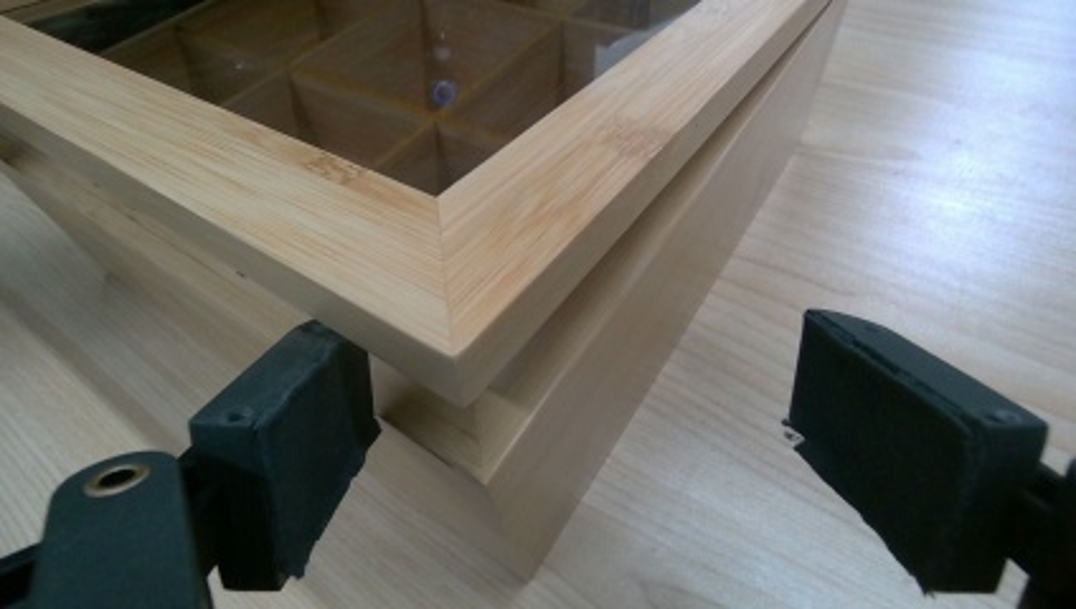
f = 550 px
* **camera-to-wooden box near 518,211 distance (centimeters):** 9.8
